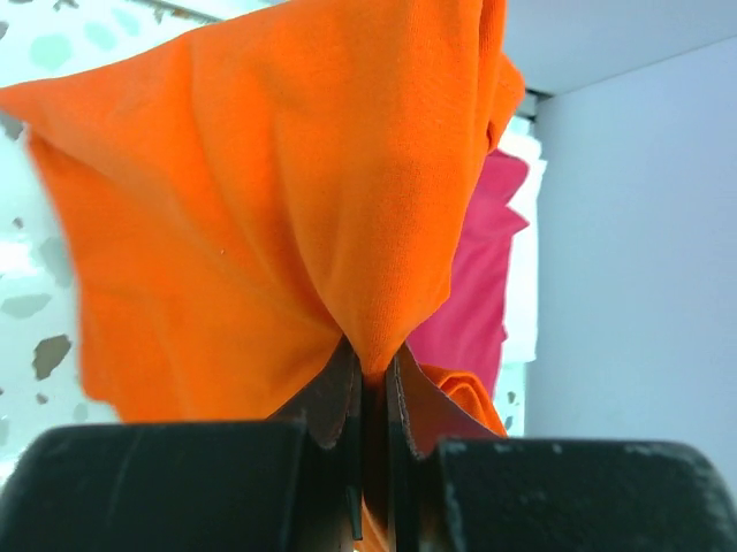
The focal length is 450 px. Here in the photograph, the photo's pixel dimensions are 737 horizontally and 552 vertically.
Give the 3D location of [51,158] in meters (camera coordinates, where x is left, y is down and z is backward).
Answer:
(0.159, -0.061, -0.218)

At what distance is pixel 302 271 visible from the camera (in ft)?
0.486

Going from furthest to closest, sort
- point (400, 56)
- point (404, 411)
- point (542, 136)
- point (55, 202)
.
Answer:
1. point (542, 136)
2. point (55, 202)
3. point (400, 56)
4. point (404, 411)

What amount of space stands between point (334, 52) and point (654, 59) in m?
0.402

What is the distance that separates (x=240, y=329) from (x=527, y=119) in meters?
0.444

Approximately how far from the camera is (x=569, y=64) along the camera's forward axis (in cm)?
41.6

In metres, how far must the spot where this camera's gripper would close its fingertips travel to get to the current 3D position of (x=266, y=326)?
0.042

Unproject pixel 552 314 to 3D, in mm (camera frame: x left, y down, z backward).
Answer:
(-192, 35, -498)

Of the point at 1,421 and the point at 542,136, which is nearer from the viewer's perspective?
the point at 1,421

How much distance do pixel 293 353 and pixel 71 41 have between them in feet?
0.715

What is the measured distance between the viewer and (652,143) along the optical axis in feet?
1.369

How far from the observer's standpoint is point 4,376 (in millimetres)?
229

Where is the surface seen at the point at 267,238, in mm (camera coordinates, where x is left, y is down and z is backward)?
(36, -15, -148)

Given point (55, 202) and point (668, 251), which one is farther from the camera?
point (668, 251)

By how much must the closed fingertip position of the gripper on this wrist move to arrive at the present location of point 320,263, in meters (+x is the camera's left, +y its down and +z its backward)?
(0.016, -0.024, 0.013)

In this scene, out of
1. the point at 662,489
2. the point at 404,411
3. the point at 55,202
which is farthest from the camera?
the point at 55,202

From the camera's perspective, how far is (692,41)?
369mm

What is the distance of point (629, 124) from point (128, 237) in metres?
0.444

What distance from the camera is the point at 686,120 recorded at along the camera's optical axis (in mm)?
394

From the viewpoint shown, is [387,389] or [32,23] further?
[32,23]

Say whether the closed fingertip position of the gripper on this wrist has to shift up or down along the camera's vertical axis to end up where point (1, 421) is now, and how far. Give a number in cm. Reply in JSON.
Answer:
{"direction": "down", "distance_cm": 5.3}

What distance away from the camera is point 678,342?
1.305 ft

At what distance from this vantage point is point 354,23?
124 mm

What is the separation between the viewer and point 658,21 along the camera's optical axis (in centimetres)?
33.7

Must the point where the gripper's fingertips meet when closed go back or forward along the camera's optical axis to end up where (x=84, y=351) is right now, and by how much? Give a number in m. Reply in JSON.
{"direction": "forward", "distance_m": 0.092}

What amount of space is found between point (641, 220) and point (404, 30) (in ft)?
1.291

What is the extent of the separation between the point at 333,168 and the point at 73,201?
0.530 ft
